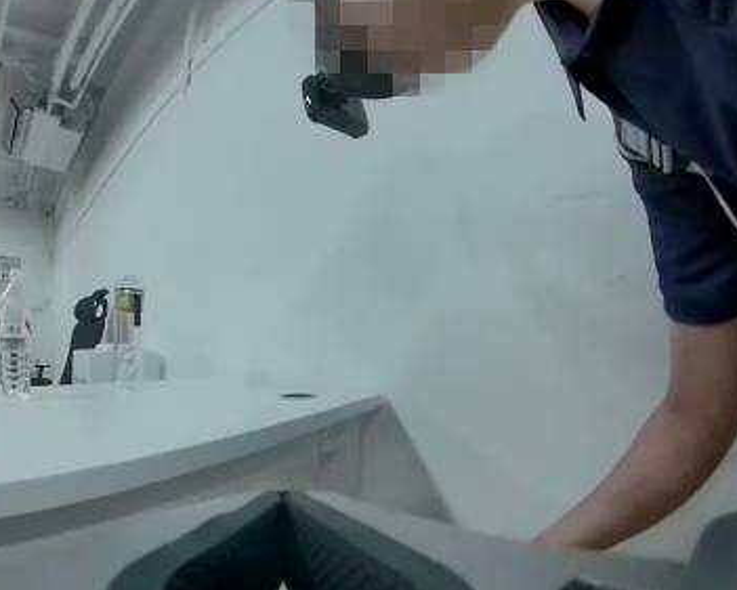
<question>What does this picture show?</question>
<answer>A person in a navy shirt reaches down beside a white table in a pale-walled room, seen from a low camera with gripper parts at the bottom edge.</answer>
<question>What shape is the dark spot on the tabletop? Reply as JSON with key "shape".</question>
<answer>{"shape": "oval"}</answer>
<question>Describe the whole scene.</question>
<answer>A person in a dark navy short-sleeved shirt leans in from the right, with their face pixelated and a dark device near their head. To the left is a white table with clear bottles on it, in front of a plain pale wall. Pipes and a white box-shaped unit are up near the ceiling, and dark textured gripper parts show at the bottom edge.</answer>
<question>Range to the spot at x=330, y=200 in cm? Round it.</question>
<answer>In this image, the depth of the spot at x=330, y=200 is roughly 71 centimetres.</answer>
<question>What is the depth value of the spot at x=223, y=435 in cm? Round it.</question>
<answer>The spot at x=223, y=435 lies at roughly 25 centimetres from the camera.</answer>
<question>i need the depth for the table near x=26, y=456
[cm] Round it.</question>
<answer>The camera depth at the table near x=26, y=456 is 12 centimetres.</answer>
